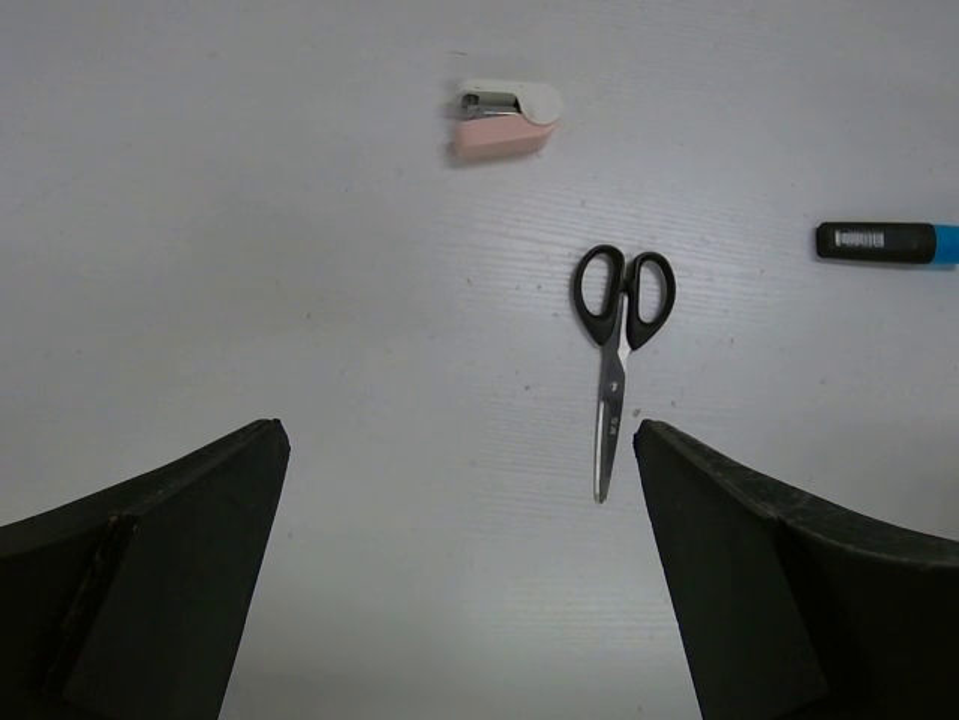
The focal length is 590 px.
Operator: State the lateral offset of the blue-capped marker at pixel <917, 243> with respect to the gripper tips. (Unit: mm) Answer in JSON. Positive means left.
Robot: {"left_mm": -287}
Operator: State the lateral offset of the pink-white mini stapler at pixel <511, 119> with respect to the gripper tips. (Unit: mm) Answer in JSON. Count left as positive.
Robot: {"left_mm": -23}
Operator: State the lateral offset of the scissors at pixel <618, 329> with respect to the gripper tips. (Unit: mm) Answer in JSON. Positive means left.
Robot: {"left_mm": -89}
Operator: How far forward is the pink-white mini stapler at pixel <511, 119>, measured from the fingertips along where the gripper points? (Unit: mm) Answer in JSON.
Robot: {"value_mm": 249}
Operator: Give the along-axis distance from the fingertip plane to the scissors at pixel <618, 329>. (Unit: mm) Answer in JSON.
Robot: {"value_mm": 164}
